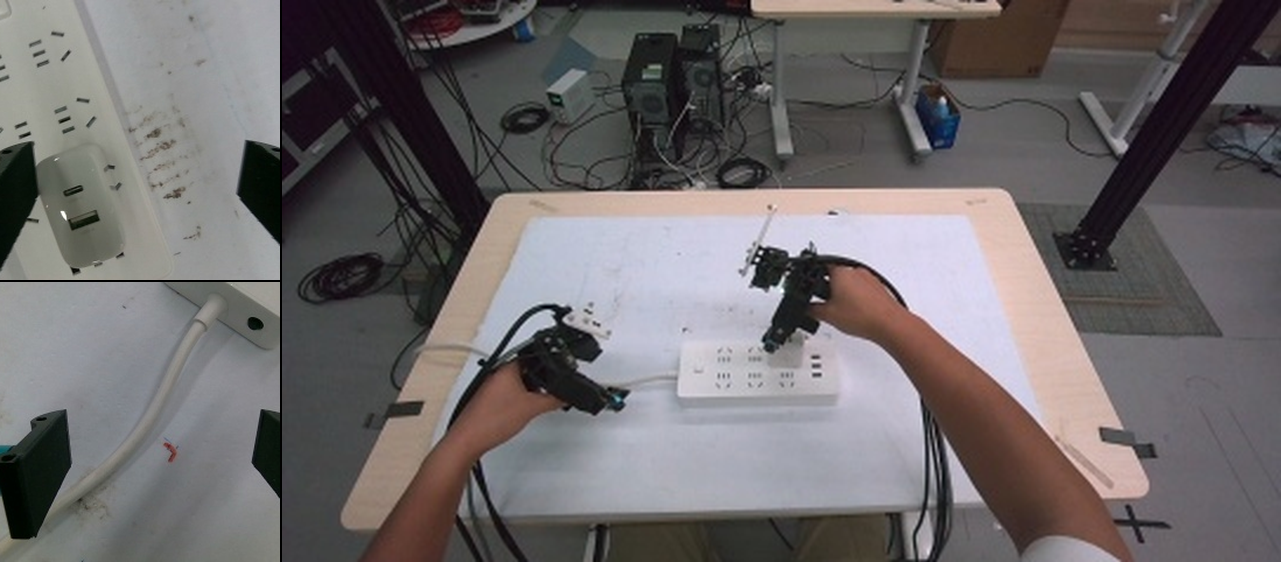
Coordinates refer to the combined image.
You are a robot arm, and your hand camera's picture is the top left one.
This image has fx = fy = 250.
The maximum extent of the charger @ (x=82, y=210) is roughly six centimetres.
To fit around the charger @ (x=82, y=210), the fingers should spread four centimetres.
